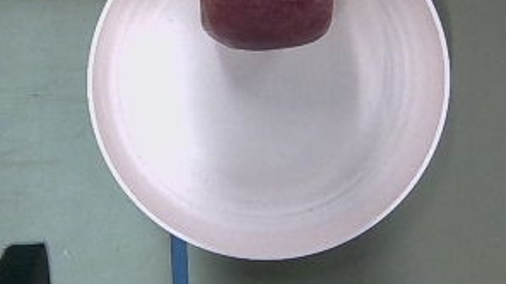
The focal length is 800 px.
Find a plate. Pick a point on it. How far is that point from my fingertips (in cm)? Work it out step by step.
Where the fingertips would meet: pixel (288, 264), depth ≈ 15.9 cm
Plate: pixel (269, 168), depth ≈ 46.4 cm
Ahead = object depth - fingertip depth = 46.4 - 15.9 = 30.5 cm
Right of the fingertips ≈ 1.1 cm
Down from the fingertips ≈ 1.8 cm
Distance = √(ahead² + right² + down²) = √(30.5² + 1.1² + 1.8²) = 30.6 cm
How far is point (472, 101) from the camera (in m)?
0.465
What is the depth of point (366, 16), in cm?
44.9
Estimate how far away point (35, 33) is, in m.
0.453
